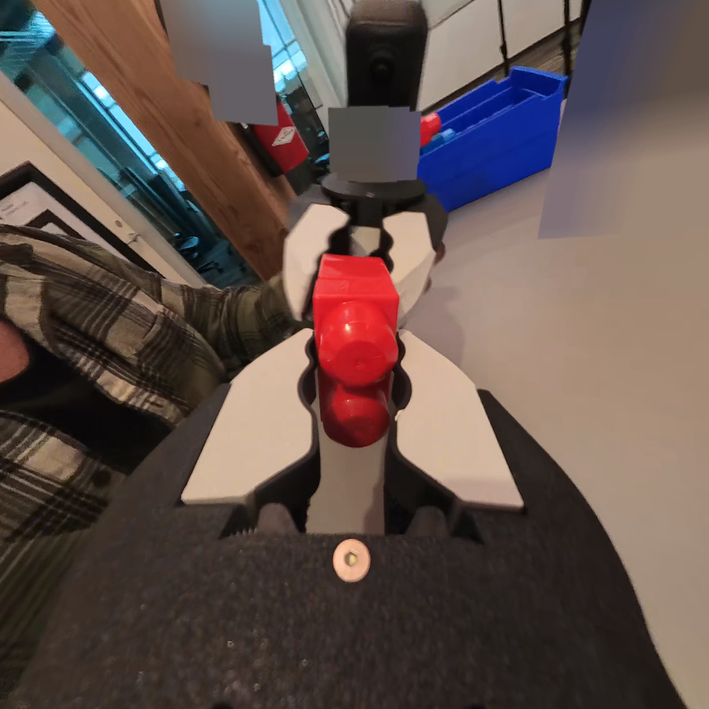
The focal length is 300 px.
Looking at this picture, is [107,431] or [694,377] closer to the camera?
[694,377]

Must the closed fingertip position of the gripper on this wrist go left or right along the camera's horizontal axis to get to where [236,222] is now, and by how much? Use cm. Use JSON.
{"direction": "left", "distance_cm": 30.4}

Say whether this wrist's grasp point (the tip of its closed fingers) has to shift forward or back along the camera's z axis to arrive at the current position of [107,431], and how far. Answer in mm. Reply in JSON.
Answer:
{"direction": "forward", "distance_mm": 103}

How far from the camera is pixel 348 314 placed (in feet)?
0.326

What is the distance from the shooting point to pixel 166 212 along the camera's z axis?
139.16 inches

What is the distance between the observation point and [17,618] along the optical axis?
0.558 ft

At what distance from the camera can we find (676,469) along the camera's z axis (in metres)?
0.177

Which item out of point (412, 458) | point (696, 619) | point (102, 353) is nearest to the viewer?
point (412, 458)

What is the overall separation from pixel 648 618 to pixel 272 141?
87.9cm

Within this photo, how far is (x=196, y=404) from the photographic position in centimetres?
32.3

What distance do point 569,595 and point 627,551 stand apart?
178 mm

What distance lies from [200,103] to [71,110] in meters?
4.049

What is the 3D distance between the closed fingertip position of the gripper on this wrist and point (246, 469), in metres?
0.088

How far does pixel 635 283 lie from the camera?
0.266 m

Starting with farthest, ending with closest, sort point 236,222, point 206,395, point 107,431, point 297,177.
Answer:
point 297,177 > point 236,222 > point 206,395 > point 107,431

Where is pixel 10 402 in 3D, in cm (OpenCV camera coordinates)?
(-24.5, 3.4, 21.2)

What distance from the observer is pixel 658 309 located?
242 millimetres

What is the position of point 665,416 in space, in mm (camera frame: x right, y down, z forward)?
(204, 41, 195)

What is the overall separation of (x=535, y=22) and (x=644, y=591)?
5.408 m

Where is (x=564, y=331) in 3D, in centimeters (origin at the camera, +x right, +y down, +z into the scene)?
(18.9, -2.1, 26.8)

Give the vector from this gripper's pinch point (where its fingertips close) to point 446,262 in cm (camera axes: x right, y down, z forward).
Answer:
(12.9, -12.0, 27.4)

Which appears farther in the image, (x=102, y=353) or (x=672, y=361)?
(x=102, y=353)

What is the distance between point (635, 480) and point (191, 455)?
9.60 inches

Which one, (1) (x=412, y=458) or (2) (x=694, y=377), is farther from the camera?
(2) (x=694, y=377)

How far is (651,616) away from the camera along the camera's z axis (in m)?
0.147

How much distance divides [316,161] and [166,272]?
1553mm

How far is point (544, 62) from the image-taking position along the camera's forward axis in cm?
313.9
